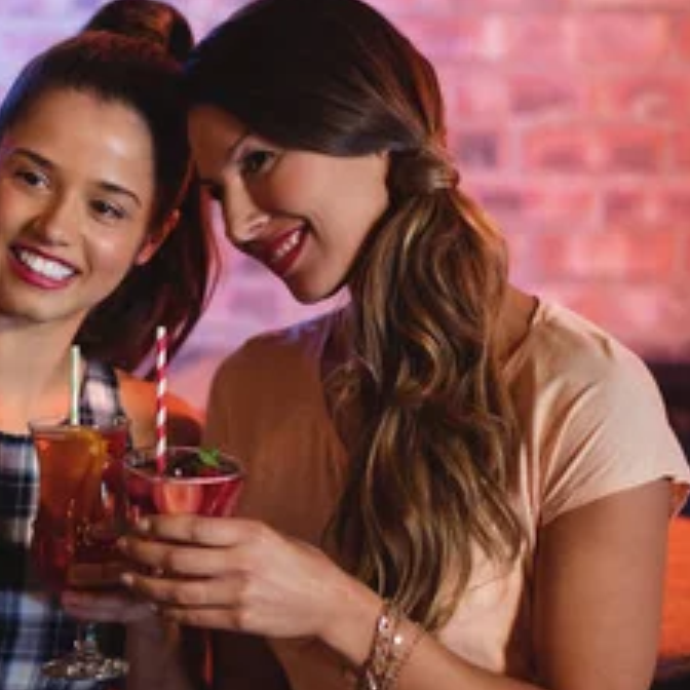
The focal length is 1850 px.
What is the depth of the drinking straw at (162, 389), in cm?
190.9
